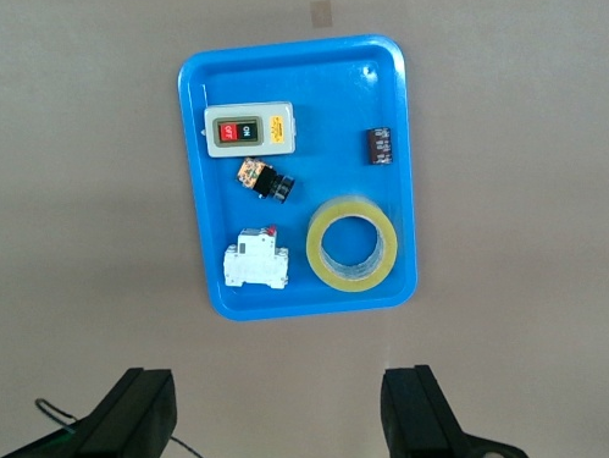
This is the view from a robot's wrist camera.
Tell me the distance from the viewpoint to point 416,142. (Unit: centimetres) 58.5 centimetres
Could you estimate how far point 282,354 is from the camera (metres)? 0.658 metres
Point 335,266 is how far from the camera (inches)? 23.5 inches
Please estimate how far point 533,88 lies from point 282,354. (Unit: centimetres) 47.3 centimetres
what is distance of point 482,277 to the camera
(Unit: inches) 24.7 inches
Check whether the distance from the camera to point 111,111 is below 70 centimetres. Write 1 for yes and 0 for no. 1
